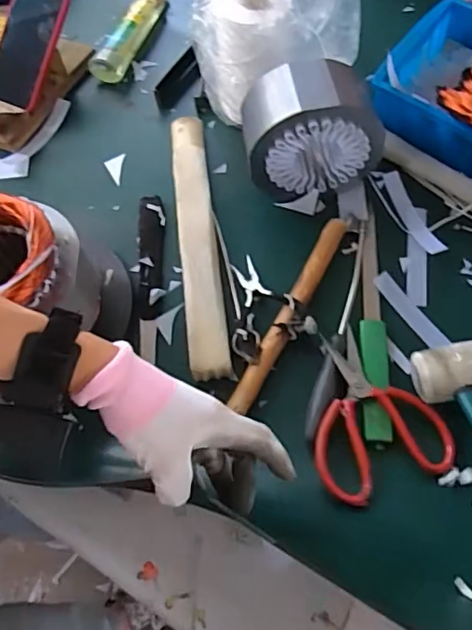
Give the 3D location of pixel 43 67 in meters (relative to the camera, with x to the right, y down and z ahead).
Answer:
(-0.244, -0.322, 0.676)

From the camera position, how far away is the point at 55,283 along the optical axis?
0.498m

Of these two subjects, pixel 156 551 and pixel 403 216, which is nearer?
pixel 156 551

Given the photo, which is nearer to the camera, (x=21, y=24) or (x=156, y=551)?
(x=156, y=551)

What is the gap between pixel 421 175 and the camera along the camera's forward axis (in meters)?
0.624

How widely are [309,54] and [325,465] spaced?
40.4cm

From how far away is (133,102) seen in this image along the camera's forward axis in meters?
0.724

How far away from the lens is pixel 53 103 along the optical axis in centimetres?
70.9

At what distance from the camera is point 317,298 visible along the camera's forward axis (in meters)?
0.572

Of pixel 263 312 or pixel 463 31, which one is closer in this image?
pixel 263 312

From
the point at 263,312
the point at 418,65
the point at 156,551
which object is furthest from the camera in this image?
the point at 418,65

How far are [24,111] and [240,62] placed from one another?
0.285 metres

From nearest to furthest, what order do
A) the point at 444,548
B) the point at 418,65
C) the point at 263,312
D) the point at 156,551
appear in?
the point at 444,548 → the point at 156,551 → the point at 263,312 → the point at 418,65

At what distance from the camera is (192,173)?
622 millimetres

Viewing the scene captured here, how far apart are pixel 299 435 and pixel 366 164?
0.984ft

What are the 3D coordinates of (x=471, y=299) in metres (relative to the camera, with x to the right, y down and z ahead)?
(0.252, -0.021, 0.568)

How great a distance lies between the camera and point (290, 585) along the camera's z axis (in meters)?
0.483

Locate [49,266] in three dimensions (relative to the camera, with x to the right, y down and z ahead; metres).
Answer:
(-0.155, -0.046, 0.474)

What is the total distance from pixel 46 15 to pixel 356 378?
581mm

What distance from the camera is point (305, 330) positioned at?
542mm

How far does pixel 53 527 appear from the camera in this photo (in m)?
0.524

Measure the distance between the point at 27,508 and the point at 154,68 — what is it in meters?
0.557

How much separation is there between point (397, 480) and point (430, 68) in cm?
52.0
